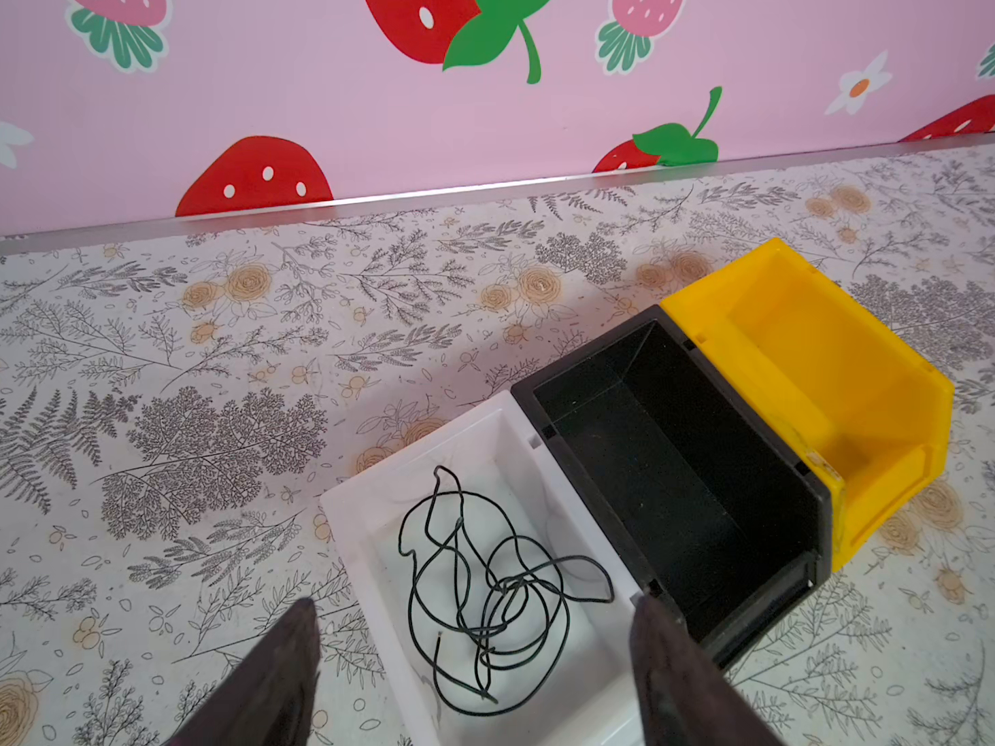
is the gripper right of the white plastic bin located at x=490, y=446 no
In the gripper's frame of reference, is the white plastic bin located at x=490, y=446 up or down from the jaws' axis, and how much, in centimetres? The up/down offset of the white plastic bin located at x=490, y=446 from the tool axis, in the gripper's frame, is 9.7cm down.
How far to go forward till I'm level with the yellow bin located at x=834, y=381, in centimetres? Looks like 23.4cm.
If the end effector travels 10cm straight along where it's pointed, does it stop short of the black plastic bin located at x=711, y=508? yes
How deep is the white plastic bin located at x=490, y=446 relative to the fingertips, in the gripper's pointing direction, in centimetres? The white plastic bin located at x=490, y=446 is 18.6cm ahead.
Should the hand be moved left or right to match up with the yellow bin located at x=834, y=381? Right, no doubt.
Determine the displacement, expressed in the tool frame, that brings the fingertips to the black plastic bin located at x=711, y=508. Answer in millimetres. It's 168mm right, 143mm down and 179mm forward in the gripper's frame.
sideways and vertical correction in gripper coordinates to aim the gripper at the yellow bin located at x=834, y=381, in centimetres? To line the gripper up with the yellow bin located at x=834, y=381 in its own frame, it should move 27.2cm right and 7.8cm down.
